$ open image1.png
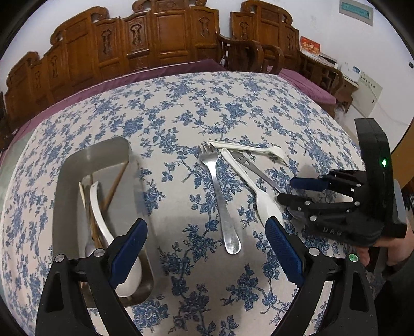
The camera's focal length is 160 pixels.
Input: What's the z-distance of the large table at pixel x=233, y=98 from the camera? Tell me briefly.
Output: Somewhere near 37.5 cm.
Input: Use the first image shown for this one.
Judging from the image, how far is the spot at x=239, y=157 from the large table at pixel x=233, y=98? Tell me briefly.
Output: roughly 21.1 cm
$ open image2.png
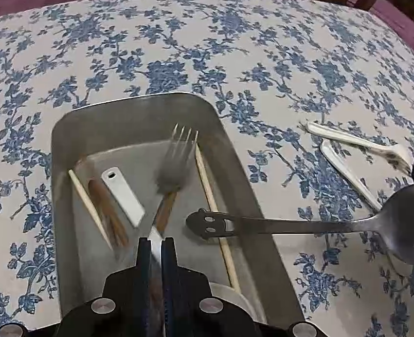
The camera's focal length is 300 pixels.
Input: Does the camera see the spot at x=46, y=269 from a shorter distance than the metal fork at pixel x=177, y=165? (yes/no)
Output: Yes
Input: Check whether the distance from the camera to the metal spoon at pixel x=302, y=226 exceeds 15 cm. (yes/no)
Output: Yes
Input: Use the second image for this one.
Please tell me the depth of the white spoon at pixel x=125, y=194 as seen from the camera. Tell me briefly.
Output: 21.8 cm.
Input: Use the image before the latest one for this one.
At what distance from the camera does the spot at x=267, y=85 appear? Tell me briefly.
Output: Roughly 45.8 cm from the viewpoint.
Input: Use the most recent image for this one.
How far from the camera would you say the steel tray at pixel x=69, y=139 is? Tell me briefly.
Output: Close to 21.1 cm.
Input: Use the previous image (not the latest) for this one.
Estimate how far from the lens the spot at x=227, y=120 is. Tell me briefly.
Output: Close to 31.1 cm.
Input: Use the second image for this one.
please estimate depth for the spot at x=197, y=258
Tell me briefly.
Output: The camera is 20.7 cm from the spot at x=197, y=258.
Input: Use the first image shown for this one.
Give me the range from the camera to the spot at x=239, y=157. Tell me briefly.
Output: Looks like 25.2 cm.
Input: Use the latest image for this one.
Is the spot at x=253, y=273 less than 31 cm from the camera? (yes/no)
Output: Yes
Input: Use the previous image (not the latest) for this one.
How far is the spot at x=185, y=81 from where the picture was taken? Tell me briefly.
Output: Roughly 43.9 cm from the viewpoint.
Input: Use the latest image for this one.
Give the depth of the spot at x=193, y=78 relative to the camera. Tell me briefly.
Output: 33.2 cm from the camera.
